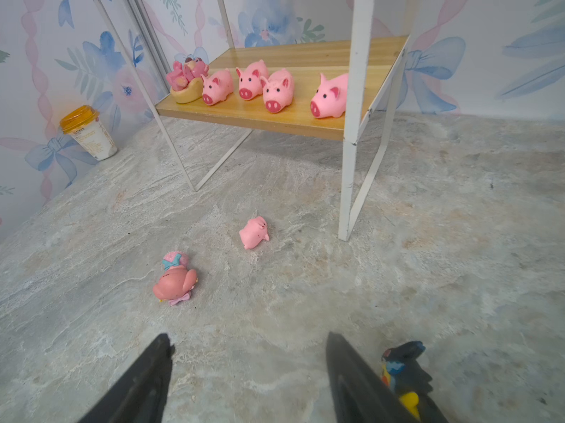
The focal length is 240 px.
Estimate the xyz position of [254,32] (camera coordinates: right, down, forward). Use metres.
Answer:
(-0.069, -0.389, 0.549)

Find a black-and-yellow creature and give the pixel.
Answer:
[404,373]

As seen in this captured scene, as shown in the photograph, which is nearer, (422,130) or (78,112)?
(422,130)

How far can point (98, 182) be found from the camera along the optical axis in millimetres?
521

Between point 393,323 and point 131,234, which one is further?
point 131,234

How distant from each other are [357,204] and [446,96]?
29.1 centimetres

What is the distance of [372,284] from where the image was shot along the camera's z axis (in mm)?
294

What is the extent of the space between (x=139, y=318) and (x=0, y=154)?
1.694 feet

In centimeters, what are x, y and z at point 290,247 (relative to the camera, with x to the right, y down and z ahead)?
(0.8, 4.8, 33.9)

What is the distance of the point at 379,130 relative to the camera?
18.68 inches

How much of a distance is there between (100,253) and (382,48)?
1.677ft

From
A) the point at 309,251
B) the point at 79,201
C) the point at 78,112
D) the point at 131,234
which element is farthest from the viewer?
the point at 78,112

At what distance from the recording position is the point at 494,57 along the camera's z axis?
42.5 centimetres

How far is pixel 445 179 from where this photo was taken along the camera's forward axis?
14.96 inches

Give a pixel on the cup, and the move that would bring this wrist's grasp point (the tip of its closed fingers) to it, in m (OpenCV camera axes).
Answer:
(89, 132), offset (-0.462, -0.232, 0.432)

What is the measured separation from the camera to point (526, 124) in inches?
16.76

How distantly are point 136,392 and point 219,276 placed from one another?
0.881ft

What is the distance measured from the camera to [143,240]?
0.384 metres

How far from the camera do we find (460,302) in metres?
0.272
